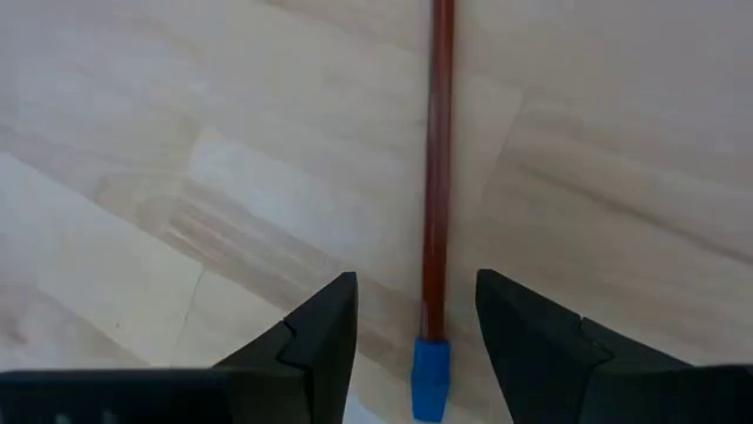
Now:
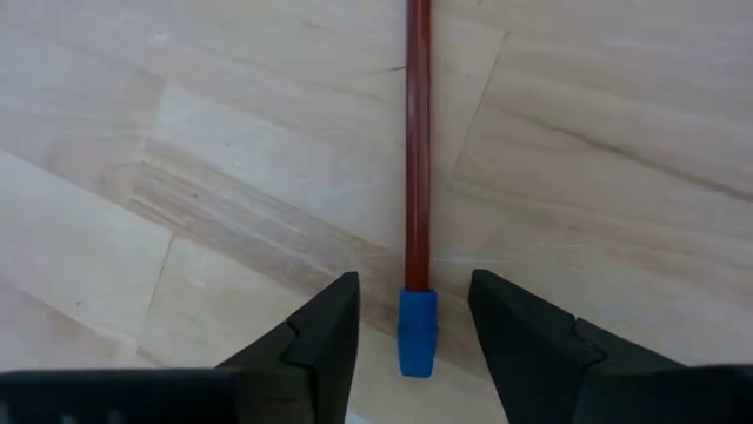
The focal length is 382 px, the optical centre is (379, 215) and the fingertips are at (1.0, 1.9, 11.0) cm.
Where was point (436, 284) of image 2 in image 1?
[449, 331]
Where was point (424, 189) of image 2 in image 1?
[441, 226]
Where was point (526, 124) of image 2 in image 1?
[542, 182]
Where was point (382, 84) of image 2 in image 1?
[405, 137]
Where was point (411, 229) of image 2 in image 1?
[427, 267]
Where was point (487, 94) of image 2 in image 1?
[506, 151]
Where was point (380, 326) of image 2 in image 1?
[395, 371]
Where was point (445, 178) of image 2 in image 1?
[459, 228]
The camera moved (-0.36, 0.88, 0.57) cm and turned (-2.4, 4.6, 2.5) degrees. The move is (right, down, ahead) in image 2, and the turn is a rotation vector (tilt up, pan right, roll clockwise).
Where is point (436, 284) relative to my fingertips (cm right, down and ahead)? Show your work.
In image 1: (449, 331)
Lens distortion: small
Corrected for the turn = (449, 331) rotated by (2.4, -4.6, -2.5) degrees = (422, 310)
Disparity in y = 310 - 284 = 26 px
Pixels from centre = 310 - 215 = 95 px
Depth = (focal length * move down - pixels from centre * move ahead) / disparity = (382 * 0.88 - 95 * 0.57) / 26 = (336.16 - 54.15) / 26 = 282.01 / 26 = 10.8 cm
Right of the camera = (x - centre x) * depth / focal length = (436 - 379) * 10.8 / 382 = 1.6 cm
Down from the camera = (y - centre y) * depth / focal length = (284 - 215) * 10.8 / 382 = 2.0 cm
Offset = (right, down, depth) - fingertips = (1.6, 2.0, 10.8) - (1.0, 1.9, 11.0) = (0.6, 0.1, -0.2) cm
Between the fingers? yes
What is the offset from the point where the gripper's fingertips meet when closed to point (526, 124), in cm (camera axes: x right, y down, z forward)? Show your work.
In image 1: (542, 182)
Lens distortion: small
Corrected for the turn = (542, 182) rotated by (2.4, -4.6, -2.5) degrees = (506, 161)
Disparity in y = 161 - 124 = 37 px
Pixels from centre = 161 - 215 = -54 px
Depth = (focal length * move down - pixels from centre * move ahead) / disparity = (382 * 0.88 - (-54) * 0.57) / 37 = (336.16 - (-30.78)) / 37 = 366.94 / 37 = 9.9 cm
Right of the camera = (x - centre x) * depth / focal length = (526 - 379) * 9.9 / 382 = 3.8 cm
Down from the camera = (y - centre y) * depth / focal length = (124 - 215) * 9.9 / 382 = -2.4 cm
Offset = (right, down, depth) - fingertips = (3.8, -2.4, 9.9) - (1.0, 1.9, 11.0) = (2.8, -4.3, -1.1) cm
Between the fingers? no
